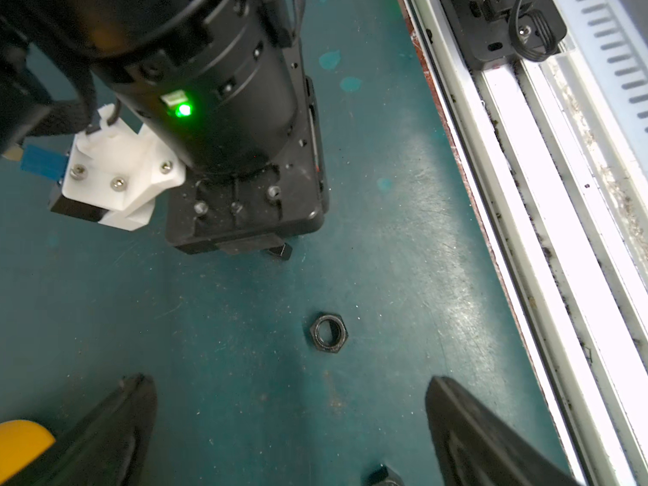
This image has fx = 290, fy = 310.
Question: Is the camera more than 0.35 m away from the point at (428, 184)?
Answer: No.

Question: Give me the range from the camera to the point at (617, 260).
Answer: About 0.214 m from the camera.

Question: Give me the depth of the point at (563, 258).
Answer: Maybe 0.216 m.

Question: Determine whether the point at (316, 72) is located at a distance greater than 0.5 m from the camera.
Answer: No.

